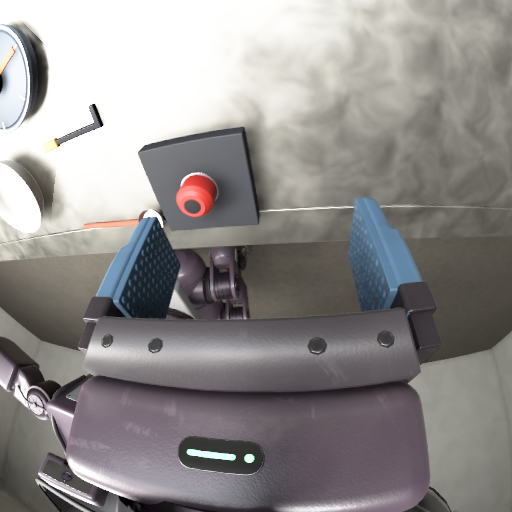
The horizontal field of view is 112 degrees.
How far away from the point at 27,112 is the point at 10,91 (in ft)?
0.16

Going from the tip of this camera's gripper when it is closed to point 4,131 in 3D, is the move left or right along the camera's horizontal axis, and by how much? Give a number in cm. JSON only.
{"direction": "left", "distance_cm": 40.4}

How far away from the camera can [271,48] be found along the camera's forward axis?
8.55 inches

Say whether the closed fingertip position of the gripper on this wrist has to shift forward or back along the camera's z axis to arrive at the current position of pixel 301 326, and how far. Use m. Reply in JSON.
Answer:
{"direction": "back", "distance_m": 0.066}

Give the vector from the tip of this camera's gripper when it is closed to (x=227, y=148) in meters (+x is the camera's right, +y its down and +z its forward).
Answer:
(-0.034, -0.115, 0.158)

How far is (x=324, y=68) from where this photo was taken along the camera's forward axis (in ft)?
0.75

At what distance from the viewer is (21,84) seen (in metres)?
0.20

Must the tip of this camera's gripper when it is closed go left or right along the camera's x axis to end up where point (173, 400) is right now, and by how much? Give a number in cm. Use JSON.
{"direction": "left", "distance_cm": 2.0}

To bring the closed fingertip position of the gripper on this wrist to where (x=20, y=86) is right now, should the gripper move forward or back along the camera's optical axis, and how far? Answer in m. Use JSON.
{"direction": "forward", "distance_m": 0.071}

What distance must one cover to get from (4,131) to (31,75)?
0.12 m

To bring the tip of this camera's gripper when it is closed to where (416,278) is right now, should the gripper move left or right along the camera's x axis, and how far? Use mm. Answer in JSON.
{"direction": "right", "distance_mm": 53}

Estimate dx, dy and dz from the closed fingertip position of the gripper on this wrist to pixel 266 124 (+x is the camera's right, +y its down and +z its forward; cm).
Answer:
(1.2, -14.6, 15.6)

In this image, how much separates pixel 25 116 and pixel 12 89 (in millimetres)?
51

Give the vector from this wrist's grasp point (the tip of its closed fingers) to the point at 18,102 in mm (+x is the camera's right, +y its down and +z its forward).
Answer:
(-343, -211, 88)

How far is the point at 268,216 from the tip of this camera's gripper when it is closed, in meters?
0.26

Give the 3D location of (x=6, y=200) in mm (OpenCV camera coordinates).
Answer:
(-524, -116, 364)

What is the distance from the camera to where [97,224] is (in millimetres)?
418

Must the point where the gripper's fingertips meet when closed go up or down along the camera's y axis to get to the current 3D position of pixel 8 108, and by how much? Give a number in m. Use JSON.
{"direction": "up", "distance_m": 0.211}

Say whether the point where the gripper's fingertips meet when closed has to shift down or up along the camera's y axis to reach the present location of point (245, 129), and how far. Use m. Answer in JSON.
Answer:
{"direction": "up", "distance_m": 0.143}

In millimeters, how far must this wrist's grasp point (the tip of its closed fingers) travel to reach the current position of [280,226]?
273
